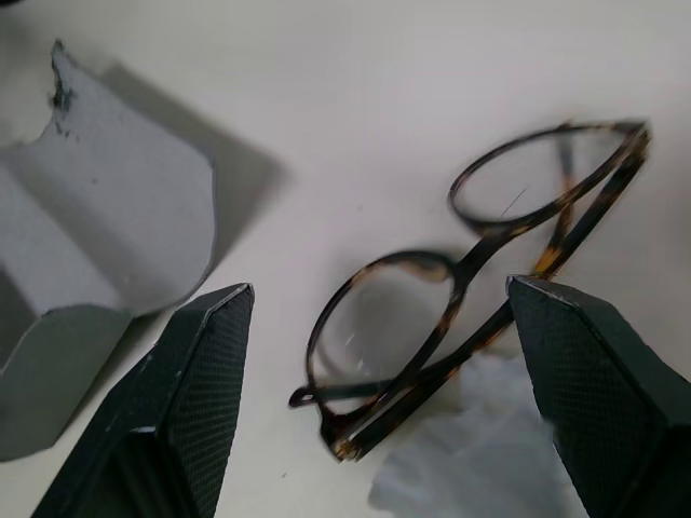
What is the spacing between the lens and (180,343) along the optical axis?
2.61 inches

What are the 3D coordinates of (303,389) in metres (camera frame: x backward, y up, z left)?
(-0.133, -0.042, 0.012)

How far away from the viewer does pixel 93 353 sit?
0.14 metres

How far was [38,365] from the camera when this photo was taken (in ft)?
0.43

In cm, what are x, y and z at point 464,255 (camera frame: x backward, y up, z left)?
(-13.8, 0.0, -4.0)

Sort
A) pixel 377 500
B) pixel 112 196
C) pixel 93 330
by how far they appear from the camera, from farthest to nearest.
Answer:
1. pixel 112 196
2. pixel 93 330
3. pixel 377 500

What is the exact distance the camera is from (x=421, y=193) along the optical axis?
153 millimetres

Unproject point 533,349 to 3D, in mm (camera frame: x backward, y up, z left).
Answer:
(-90, -20, -41)

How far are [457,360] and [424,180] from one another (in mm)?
66

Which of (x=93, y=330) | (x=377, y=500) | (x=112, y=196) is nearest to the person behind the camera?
(x=377, y=500)

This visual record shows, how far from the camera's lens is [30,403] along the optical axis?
0.13 m

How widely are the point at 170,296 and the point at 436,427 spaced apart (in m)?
0.11

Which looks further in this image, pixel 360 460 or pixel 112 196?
pixel 112 196

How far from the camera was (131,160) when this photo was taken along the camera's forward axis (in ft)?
0.65

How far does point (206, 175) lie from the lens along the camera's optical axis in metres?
0.16

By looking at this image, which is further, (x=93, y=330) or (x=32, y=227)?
(x=32, y=227)

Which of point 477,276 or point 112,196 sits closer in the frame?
point 477,276

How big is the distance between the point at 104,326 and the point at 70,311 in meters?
0.01

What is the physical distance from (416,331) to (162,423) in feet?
0.29

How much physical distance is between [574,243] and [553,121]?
0.05 meters

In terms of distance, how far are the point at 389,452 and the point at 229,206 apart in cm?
11.1

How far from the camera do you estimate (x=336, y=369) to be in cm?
13.4

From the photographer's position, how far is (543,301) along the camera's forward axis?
8.5 centimetres
